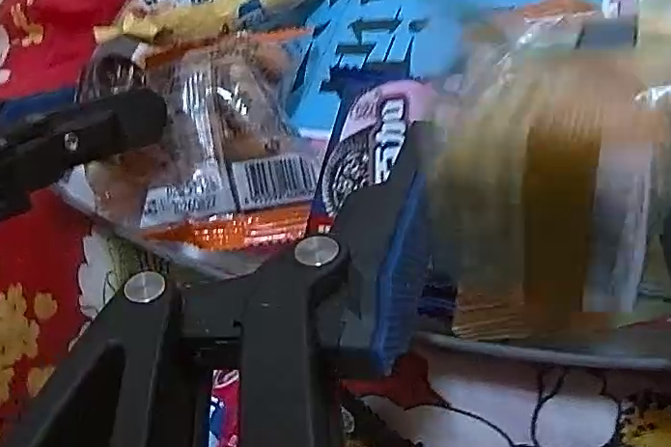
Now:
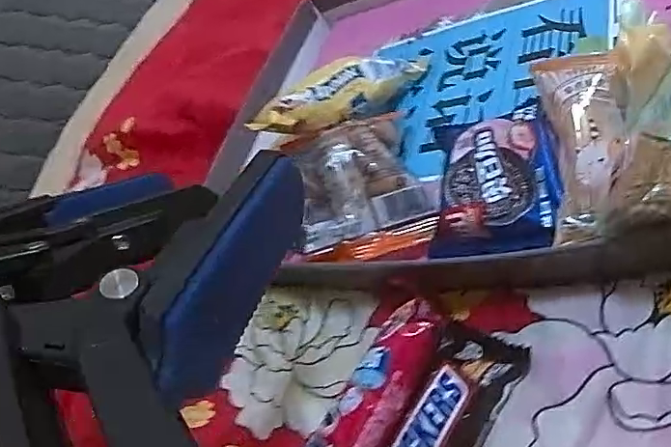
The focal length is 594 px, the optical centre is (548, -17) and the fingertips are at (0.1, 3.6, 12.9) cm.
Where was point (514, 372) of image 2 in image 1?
out of view
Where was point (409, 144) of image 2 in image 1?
[309, 75]
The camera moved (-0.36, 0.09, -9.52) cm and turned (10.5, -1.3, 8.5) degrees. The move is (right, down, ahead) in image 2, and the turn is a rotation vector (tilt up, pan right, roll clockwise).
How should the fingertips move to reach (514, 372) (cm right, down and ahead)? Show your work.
In image 1: out of view, so can't triangulate
Depth ~ 17.6 cm
Right of the camera ~ -1.2 cm
Down from the camera ~ 13.7 cm
Offset = (right, down, depth) - fingertips = (-1.2, 13.7, 17.6) - (0.1, 3.6, 12.9) = (-1.3, 10.1, 4.7) cm
Is that point where the fingertips would close? no
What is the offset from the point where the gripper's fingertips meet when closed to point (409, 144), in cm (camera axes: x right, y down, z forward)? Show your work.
In image 1: (309, 75)
Lens distortion: significant, but it mostly cancels in the depth
With the camera's turn undone = (309, 75) rotated by (-10.5, 1.3, -8.5) degrees = (338, 225)
Disparity in y = 225 - 144 = 81 px
Pixels from centre = 225 - (-17) = 242 px
Depth = (focal length * move down - pixels from centre * move ahead) / disparity = (594 * 0.09 - 242 * (-9.52)) / 81 = (53.46 - (-2303.84)) / 81 = 2357.3 / 81 = 29.1 cm
Right of the camera ~ -7.1 cm
Down from the camera ~ 8.2 cm
Offset = (right, down, depth) - fingertips = (-7.1, 8.2, 29.1) - (0.1, 3.6, 12.9) = (-7.2, 4.6, 16.2) cm
Is that point where the fingertips would close? no
